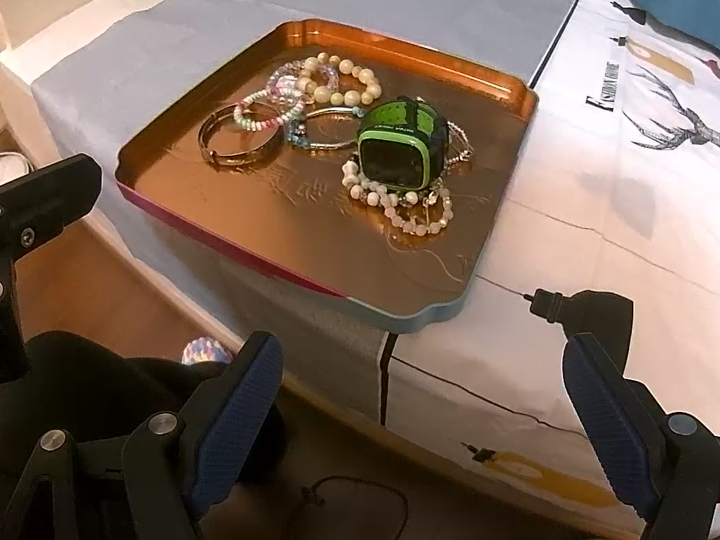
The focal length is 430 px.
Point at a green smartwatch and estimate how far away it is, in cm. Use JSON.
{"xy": [402, 136], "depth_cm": 23.6}
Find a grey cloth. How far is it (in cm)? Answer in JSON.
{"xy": [481, 5], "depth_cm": 50.4}
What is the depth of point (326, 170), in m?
0.275
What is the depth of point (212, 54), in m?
0.361
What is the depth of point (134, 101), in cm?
30.6
